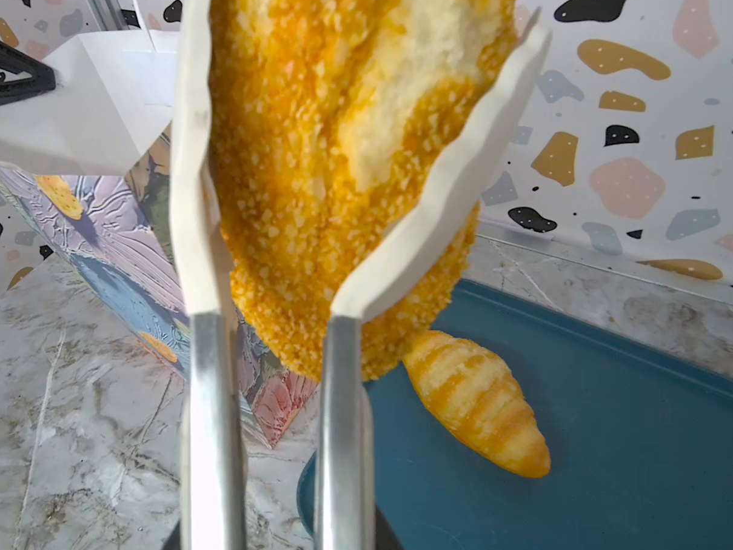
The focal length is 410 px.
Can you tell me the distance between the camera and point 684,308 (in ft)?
1.393

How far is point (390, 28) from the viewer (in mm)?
92

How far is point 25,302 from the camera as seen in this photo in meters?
0.477

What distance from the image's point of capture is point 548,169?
1.536ft

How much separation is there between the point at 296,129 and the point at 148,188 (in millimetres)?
107

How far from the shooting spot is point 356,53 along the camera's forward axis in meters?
0.092

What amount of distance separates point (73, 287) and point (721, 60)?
68.5 centimetres

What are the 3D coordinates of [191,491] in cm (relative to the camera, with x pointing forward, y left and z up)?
(5.6, 2.6, -3.0)

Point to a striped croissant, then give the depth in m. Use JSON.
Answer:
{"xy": [474, 402], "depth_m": 0.320}

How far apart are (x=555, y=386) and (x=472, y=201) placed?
321 millimetres

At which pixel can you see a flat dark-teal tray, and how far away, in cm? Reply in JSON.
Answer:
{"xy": [653, 490], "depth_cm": 32.1}

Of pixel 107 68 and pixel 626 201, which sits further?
pixel 626 201

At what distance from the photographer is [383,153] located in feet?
0.312

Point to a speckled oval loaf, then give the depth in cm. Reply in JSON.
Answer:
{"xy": [338, 111], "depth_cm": 9.4}

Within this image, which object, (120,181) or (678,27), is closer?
(120,181)

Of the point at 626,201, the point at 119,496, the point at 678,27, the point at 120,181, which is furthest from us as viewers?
the point at 626,201

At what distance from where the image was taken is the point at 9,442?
0.353m

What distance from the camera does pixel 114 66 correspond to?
0.292 metres

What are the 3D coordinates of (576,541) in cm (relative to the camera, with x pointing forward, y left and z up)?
(30.0, -13.3, -16.4)

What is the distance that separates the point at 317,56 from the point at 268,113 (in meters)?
0.016
